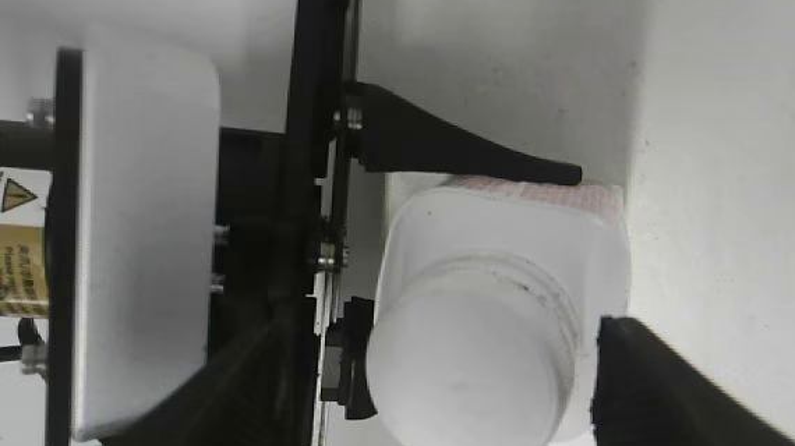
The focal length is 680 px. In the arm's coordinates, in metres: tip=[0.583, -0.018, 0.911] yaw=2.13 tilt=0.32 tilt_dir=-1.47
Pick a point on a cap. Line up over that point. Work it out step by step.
Cap: pixel (467, 370)
Spot straight below the gripper: (443, 371)
Error right in the image ≈ 0.004 m
Error up in the image ≈ 0.001 m
Image right, in the arm's axes = (cos(yaw), sin(yaw)) = (cos(2.13), sin(2.13)) = (-0.531, 0.848)
Image up, in the arm's axes = (-sin(yaw), cos(yaw)) = (-0.848, -0.531)
Move = error right · image right + error up · image up = 0.004 · (-0.531, 0.848) + 0.001 · (-0.848, -0.531) = (-0.003, 0.003) m
Target = tip + move = (0.583, -0.018) + (-0.003, 0.003) = (0.580, -0.015) m
Length of the move = √((-0.003)² + 0.003²) = 0.004 m
Already lined up (within 0.02 m)? 0.004 < 0.02, so yes
